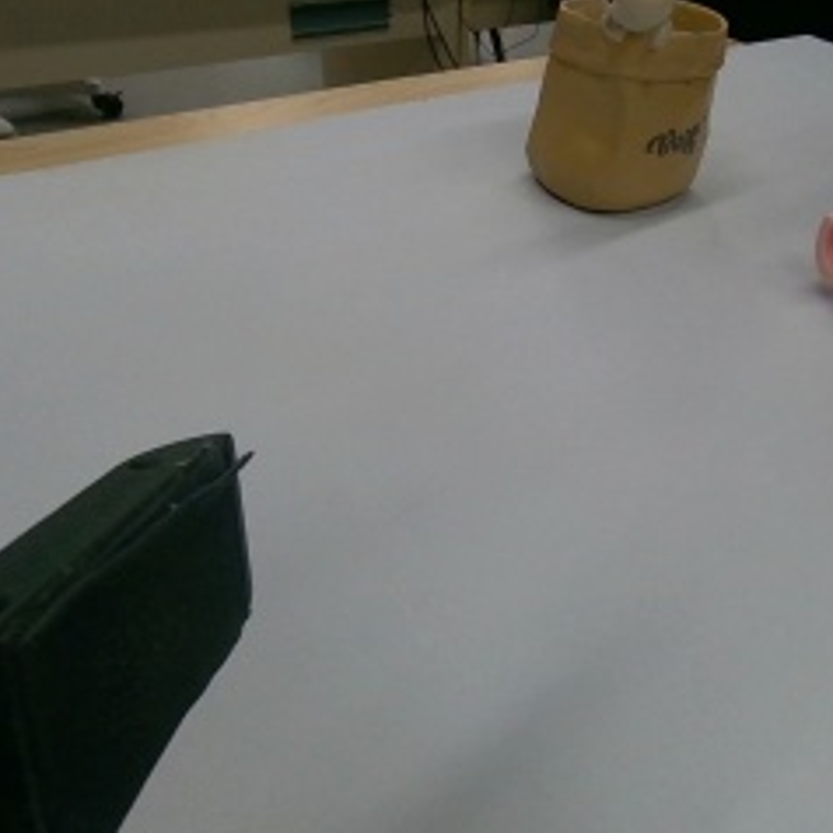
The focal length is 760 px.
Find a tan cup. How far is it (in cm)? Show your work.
Location: (617, 141)
Edge pixels: (543, 85), (707, 120)
Apparent span = √((707 - 543)² + (120 - 85)²) = 168 px
Real span ≈ 7.5 cm
Depth = focal length · real span / apparent span = 760 · 7.5 / 168 = 33.9 cm
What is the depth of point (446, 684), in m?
0.165
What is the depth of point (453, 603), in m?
0.181
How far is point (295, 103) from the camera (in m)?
0.473
